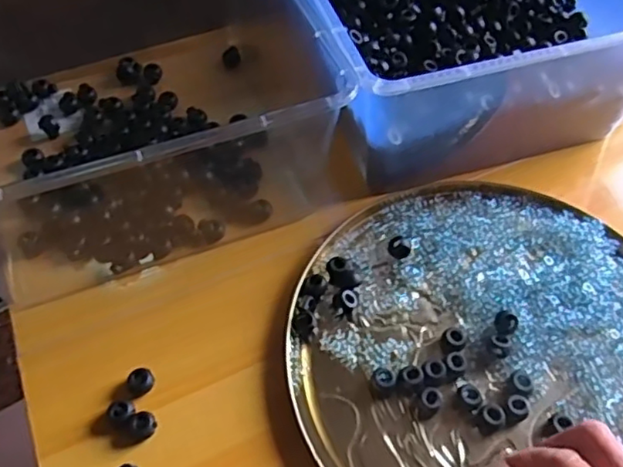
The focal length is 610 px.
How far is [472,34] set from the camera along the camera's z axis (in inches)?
21.95

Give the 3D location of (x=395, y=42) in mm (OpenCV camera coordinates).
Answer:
(75, -169, 535)

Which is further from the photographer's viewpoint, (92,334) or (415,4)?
(415,4)

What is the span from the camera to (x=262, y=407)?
419 millimetres

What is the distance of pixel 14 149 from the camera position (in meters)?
0.560

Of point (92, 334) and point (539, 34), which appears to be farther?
point (539, 34)

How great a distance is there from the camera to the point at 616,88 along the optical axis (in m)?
0.511

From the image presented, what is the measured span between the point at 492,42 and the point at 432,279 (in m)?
0.245

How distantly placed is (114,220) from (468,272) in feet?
0.929

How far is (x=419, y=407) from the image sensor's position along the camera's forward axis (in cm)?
41.4

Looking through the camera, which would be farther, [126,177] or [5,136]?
[5,136]

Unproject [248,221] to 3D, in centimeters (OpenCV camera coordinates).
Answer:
(-5.1, -1.0, 50.2)

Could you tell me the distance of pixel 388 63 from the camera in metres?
0.532

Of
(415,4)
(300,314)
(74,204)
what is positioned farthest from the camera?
(415,4)

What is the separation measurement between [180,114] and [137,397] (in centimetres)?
26.8

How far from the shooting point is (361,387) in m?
0.429

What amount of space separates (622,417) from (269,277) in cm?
26.9

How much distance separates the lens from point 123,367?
0.436 metres

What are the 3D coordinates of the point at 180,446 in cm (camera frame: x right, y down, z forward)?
(-8.5, 13.9, 40.5)

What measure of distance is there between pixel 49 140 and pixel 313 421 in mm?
349

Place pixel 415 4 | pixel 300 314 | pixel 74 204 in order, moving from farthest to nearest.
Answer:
pixel 415 4
pixel 74 204
pixel 300 314

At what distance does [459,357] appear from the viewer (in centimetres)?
42.6

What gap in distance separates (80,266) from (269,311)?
0.150 m
